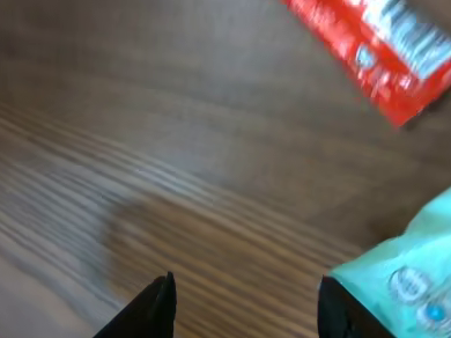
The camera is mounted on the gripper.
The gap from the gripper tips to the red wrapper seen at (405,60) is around 0.097 m.
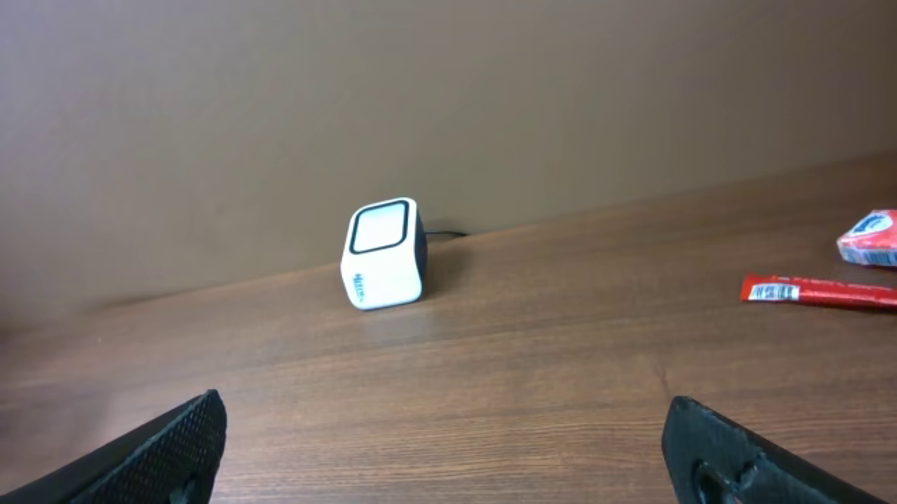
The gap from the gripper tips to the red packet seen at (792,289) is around 0.385 m.
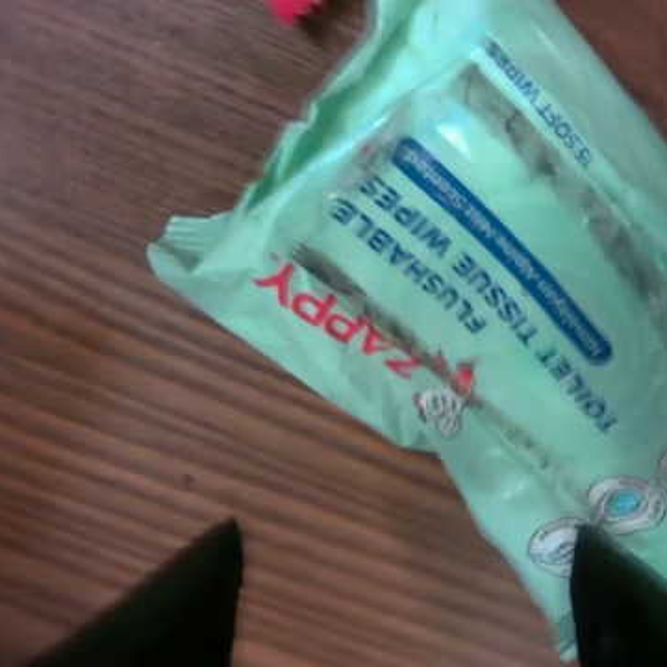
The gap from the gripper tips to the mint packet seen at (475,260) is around 0.048 m.
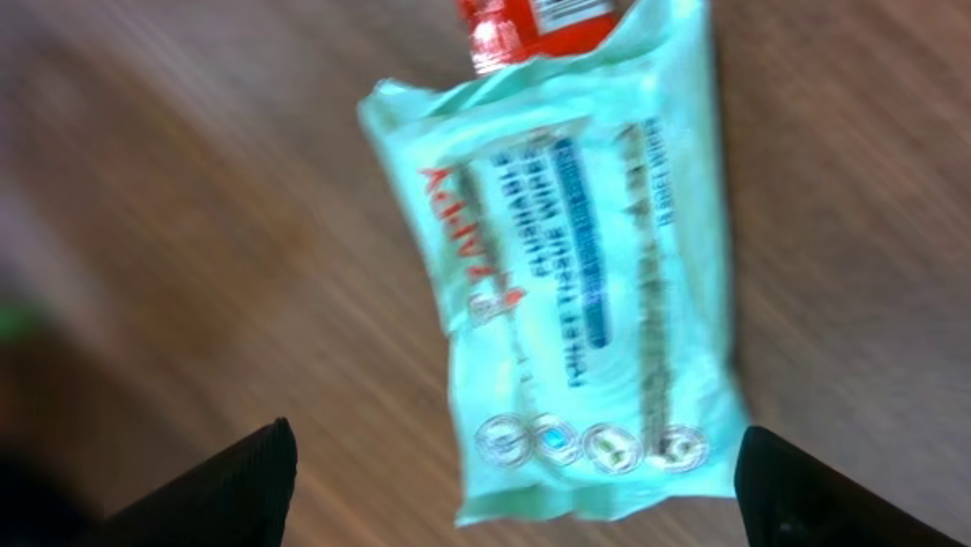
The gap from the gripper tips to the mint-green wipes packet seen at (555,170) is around 0.057 m.
